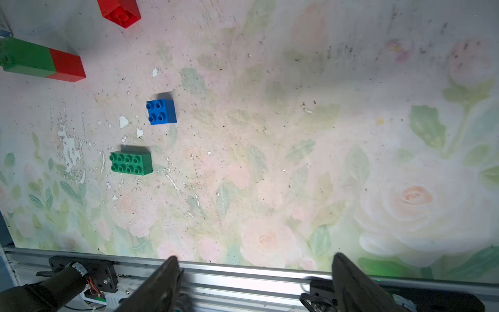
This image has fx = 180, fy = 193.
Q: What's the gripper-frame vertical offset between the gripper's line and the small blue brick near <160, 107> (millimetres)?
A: Up: 39 mm.
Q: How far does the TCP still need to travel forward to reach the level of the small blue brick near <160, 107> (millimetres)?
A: Around 195 mm.
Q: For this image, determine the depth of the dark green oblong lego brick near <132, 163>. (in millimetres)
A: Around 288 mm.
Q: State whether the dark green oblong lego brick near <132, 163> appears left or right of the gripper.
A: Left.
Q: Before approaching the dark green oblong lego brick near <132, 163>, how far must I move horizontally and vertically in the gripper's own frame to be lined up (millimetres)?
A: Left: 199 mm, down: 44 mm.
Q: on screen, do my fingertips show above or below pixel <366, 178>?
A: Below.
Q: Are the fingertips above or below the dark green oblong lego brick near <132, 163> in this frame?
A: Below.
